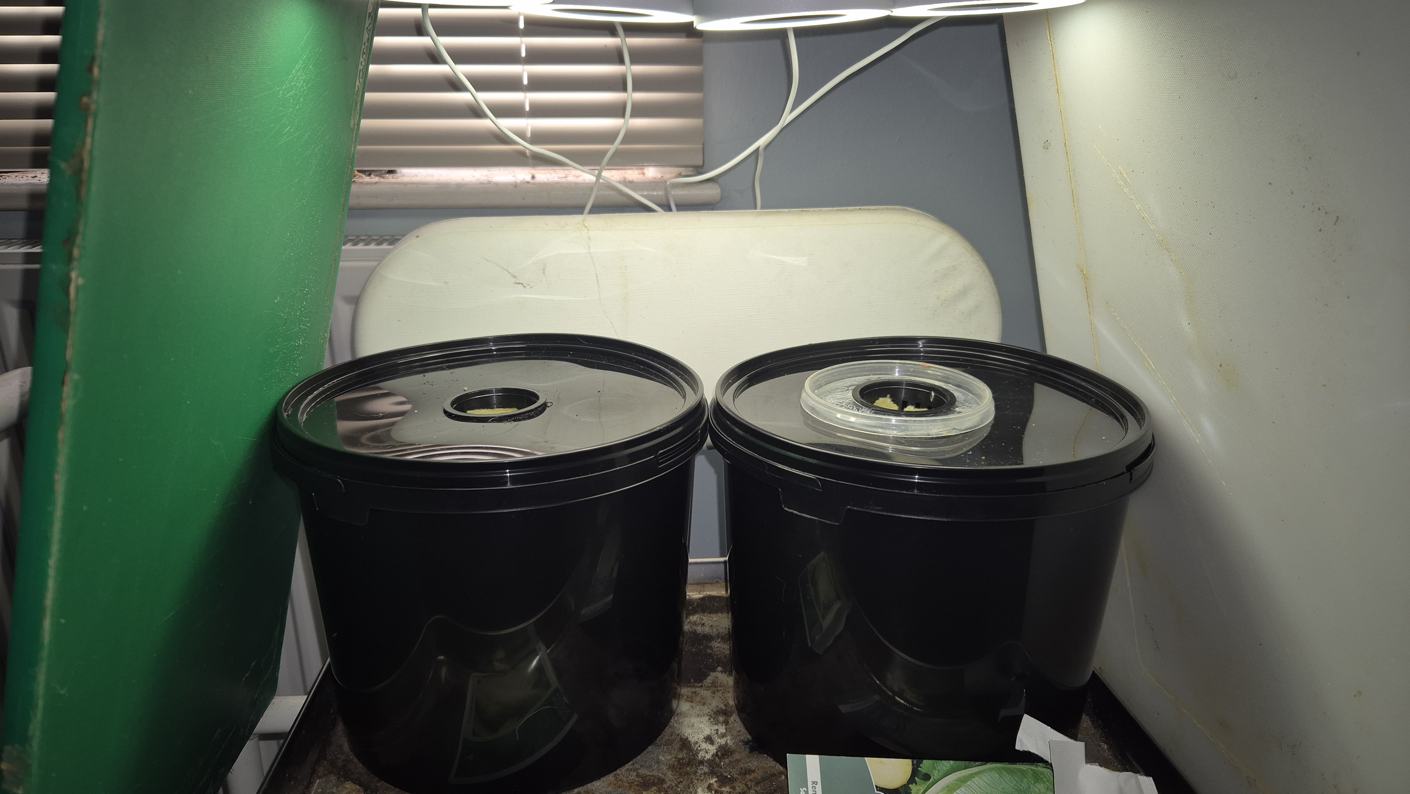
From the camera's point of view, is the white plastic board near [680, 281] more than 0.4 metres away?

Yes.

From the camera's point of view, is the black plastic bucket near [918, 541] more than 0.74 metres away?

No.

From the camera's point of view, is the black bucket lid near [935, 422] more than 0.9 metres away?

No.

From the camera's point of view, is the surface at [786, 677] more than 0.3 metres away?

Yes.

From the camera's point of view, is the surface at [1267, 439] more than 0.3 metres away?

Yes.

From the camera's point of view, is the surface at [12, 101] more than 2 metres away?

No.

